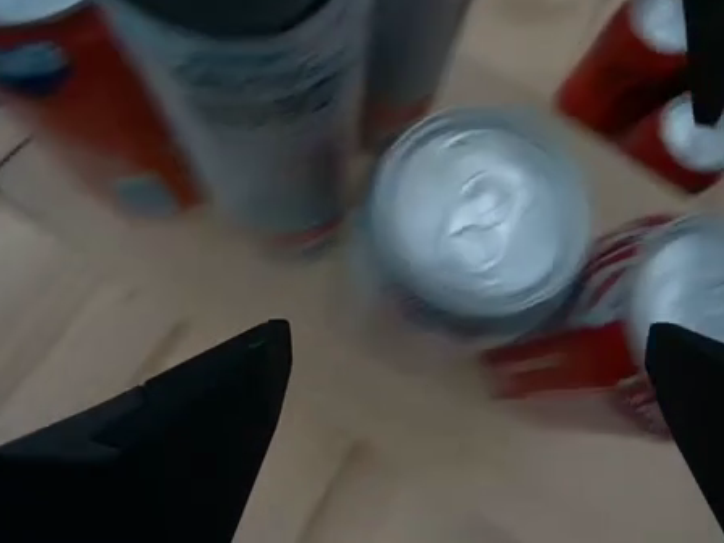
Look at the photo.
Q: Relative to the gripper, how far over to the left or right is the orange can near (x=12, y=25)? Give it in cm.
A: 10.7 left
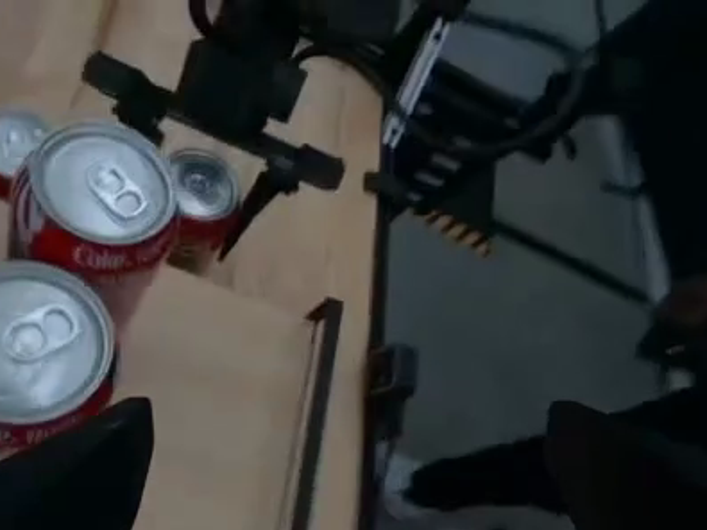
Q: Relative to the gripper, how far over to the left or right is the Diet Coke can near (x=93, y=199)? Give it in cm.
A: 8.7 left
